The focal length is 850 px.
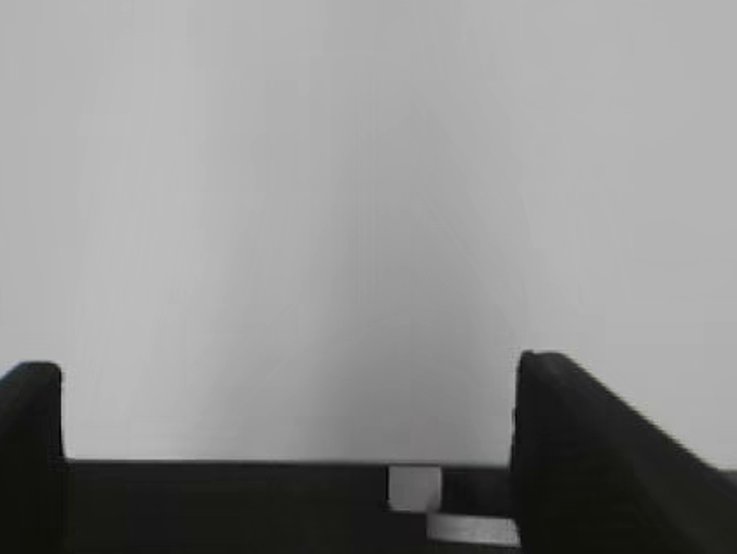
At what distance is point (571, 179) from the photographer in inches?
13.48

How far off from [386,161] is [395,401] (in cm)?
9.3

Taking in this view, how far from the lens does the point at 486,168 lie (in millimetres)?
340

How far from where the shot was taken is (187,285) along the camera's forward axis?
0.32 metres

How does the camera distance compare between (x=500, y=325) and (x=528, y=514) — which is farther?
(x=500, y=325)

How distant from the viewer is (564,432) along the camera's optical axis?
10.3cm

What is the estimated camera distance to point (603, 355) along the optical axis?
0.33 m

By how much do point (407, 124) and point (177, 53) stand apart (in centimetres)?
9.8

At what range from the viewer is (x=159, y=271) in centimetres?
31.8

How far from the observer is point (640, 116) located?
1.152ft

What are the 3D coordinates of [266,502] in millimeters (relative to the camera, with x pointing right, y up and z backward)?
(-115, -252, -967)

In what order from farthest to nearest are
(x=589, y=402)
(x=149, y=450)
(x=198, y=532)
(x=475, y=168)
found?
(x=198, y=532), (x=475, y=168), (x=149, y=450), (x=589, y=402)

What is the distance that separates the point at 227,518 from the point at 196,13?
28.69 inches

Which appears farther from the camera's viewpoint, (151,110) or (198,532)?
(198,532)

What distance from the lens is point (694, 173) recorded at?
0.35 m

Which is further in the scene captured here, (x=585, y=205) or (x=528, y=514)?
(x=585, y=205)

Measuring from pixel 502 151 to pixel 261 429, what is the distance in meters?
0.14

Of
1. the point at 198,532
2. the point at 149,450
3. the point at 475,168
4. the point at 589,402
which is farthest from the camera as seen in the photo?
the point at 198,532

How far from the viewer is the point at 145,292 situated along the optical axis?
316mm

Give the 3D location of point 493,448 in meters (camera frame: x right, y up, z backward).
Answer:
(0.044, -0.061, -0.315)

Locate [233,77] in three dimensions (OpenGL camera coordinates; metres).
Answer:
(-0.054, 0.080, -0.339)

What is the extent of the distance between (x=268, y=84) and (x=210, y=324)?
100mm

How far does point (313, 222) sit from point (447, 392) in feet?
0.27
